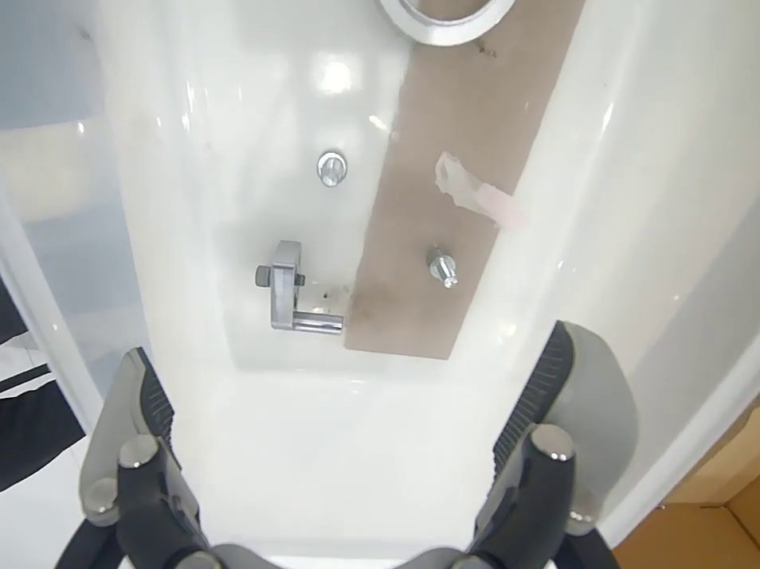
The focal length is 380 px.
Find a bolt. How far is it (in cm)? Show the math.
Position in the image: (444, 266)
Opposite edges: (429, 250), (455, 284)
Size in pixels = √((455 − 429)² + (284 − 250)²) = 43 px
Physical size ≈ 2.1 cm
Depth = focal length × physical size / size in pixels = 380 × 2.1 / 43 = 18.6 cm
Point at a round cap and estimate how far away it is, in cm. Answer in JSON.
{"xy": [331, 165], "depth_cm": 16.1}
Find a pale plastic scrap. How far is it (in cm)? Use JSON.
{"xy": [472, 190], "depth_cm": 16.9}
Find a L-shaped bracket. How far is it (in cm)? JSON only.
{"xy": [291, 298], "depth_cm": 18.4}
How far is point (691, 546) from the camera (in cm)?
29.9
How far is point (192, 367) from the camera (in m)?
0.225
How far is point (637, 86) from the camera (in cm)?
14.6
